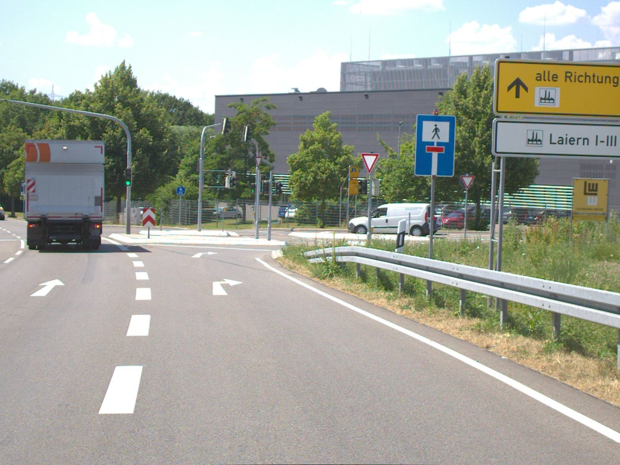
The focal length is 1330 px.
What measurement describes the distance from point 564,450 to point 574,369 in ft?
13.1

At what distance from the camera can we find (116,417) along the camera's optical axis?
9.67 meters

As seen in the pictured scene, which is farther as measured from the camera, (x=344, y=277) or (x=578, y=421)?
(x=344, y=277)

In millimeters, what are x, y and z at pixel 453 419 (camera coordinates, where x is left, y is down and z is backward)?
(-1034, 1344, -9602)

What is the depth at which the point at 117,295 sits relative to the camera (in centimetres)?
2251

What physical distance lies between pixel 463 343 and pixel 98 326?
4.76 m

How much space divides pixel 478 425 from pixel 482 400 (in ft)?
3.69

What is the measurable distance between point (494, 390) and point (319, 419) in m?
2.21

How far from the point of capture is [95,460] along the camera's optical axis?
8.03 m

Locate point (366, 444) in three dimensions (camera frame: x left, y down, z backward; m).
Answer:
(-0.37, 1.37, -8.65)

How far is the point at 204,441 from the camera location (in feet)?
28.5

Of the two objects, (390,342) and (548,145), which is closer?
(390,342)

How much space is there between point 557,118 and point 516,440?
986 cm

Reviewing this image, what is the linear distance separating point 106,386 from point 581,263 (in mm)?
29086

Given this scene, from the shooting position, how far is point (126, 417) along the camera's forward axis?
9.68 meters

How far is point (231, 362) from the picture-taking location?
1303 centimetres

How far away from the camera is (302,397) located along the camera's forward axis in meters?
10.7

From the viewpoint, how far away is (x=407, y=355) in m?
13.8

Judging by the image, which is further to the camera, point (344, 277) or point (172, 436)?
point (344, 277)

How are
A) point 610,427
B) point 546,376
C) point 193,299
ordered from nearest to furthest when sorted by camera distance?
point 610,427 → point 546,376 → point 193,299

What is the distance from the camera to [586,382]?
1156cm

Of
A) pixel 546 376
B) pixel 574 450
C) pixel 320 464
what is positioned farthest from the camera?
pixel 546 376

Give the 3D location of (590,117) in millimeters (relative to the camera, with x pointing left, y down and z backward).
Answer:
(-3799, -1538, -17944)
